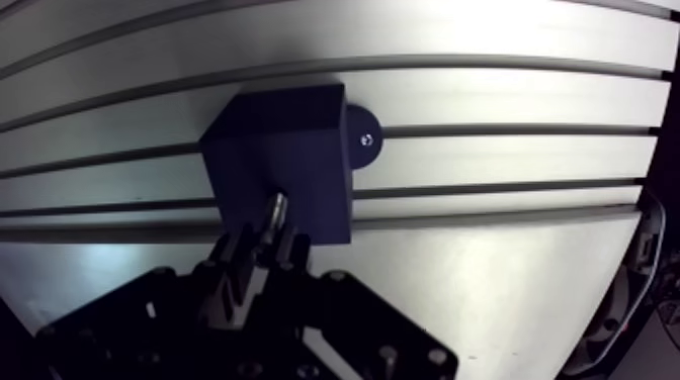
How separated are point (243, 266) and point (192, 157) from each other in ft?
0.517

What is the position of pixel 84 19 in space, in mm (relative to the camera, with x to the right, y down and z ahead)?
(-181, -130, 213)

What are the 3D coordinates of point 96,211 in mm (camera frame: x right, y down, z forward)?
(-226, 11, 316)

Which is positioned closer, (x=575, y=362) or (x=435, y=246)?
(x=435, y=246)

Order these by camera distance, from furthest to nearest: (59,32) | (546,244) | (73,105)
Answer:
(546,244)
(73,105)
(59,32)

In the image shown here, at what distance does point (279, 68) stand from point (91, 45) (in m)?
0.145

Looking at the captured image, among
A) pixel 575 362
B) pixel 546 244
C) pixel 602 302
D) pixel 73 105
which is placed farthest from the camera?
pixel 575 362

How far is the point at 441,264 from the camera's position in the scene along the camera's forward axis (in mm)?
318

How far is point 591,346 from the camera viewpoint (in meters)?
0.389

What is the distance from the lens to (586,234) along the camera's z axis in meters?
0.291

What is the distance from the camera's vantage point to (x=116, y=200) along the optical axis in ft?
0.998

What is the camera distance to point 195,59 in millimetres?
233

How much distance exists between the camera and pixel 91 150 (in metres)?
0.275

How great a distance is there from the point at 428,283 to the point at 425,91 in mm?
172

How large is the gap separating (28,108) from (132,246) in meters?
0.160

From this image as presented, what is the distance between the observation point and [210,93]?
247 millimetres

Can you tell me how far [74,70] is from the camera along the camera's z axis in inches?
9.26

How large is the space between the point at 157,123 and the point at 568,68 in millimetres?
300

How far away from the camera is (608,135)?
0.248m

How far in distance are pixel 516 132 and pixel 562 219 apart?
0.094 meters

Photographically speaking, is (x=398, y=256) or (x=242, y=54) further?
(x=398, y=256)

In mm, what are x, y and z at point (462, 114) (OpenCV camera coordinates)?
(86, -58, 249)

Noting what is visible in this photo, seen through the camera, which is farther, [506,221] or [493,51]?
[506,221]
